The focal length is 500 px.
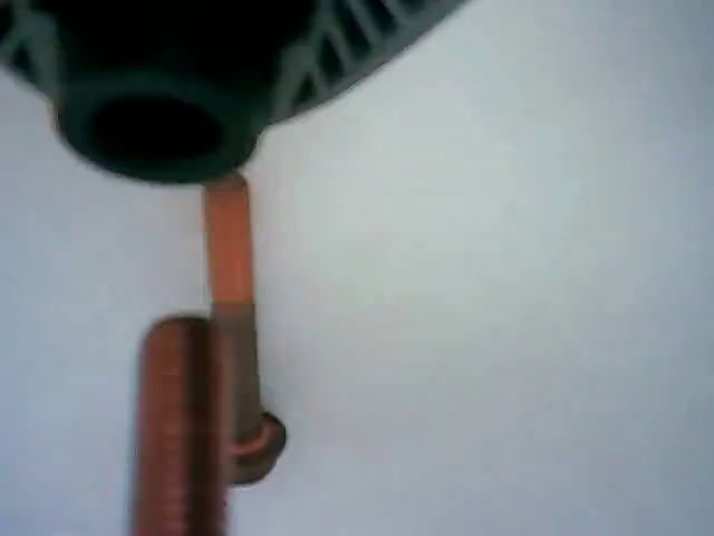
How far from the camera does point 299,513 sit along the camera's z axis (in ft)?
0.586

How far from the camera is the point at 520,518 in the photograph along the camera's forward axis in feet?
0.592

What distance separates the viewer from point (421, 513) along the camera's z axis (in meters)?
0.180

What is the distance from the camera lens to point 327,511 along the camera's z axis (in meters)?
0.179

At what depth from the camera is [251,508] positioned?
7.00 inches

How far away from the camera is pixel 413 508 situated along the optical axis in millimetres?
180

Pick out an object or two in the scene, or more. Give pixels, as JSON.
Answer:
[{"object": "dark held sleeve", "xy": [152, 128]}]

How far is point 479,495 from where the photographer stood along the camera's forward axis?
183 mm
